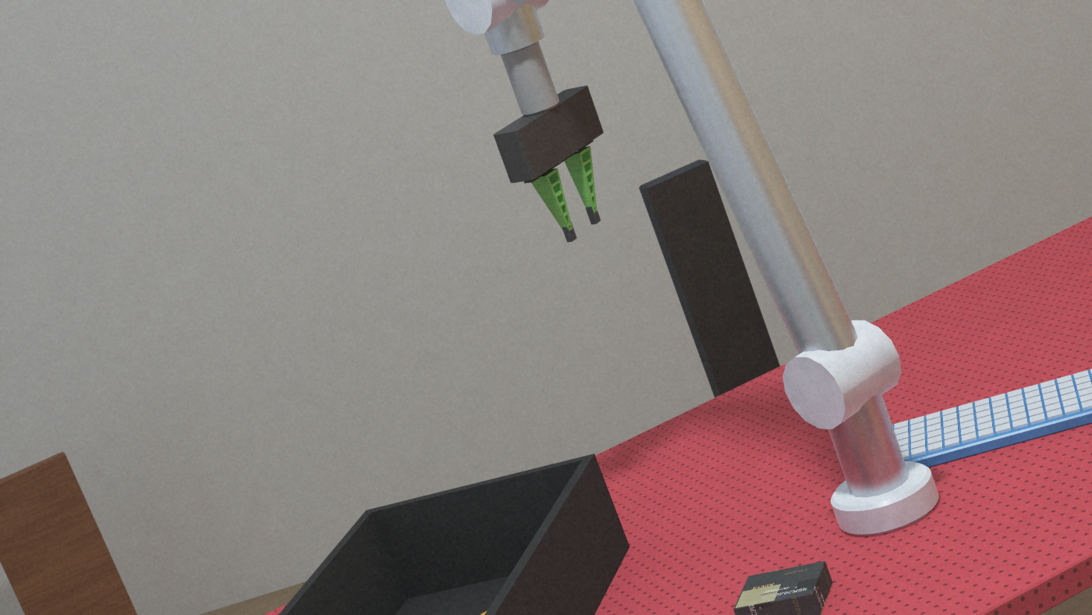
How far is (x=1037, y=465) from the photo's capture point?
2.003m

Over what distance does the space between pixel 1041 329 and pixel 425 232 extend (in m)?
2.182

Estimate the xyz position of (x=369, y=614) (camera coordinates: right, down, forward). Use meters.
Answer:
(-0.203, 0.353, 2.196)

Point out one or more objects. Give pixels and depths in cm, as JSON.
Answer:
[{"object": "keyboard", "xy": [998, 421], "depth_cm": 211.3}]

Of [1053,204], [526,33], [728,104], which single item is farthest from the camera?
[1053,204]

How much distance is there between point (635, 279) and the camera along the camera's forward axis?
435.8 centimetres

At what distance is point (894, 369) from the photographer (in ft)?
6.487

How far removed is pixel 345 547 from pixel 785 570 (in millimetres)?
542

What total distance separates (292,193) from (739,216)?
2553 millimetres

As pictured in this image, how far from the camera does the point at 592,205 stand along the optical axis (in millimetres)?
2229

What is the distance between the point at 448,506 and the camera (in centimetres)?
223.2

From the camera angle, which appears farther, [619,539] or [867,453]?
[619,539]

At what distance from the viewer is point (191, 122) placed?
4357 mm

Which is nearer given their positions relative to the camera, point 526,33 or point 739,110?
point 739,110

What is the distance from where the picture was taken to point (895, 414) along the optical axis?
7.541 ft

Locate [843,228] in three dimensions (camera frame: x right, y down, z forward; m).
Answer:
(0.666, -0.177, 4.279)

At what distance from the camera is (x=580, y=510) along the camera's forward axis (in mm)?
2090

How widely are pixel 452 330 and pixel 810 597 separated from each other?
8.667ft
